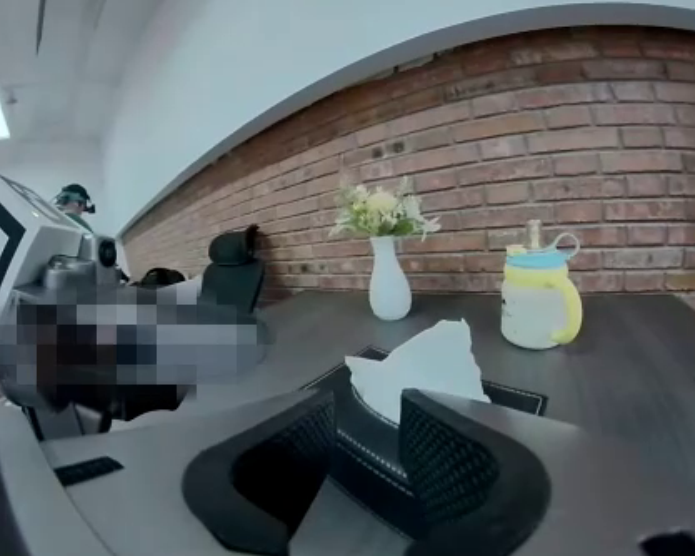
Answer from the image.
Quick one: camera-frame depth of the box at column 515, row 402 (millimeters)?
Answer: 164mm from the camera.
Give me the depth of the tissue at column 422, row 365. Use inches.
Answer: Its depth is about 7.7in.
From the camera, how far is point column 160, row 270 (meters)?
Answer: It's about 1.219m away.
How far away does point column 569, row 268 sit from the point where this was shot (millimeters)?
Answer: The depth is 495mm.
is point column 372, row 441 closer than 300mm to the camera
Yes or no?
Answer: yes
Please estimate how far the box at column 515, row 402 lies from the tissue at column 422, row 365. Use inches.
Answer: Just about 3.3in.
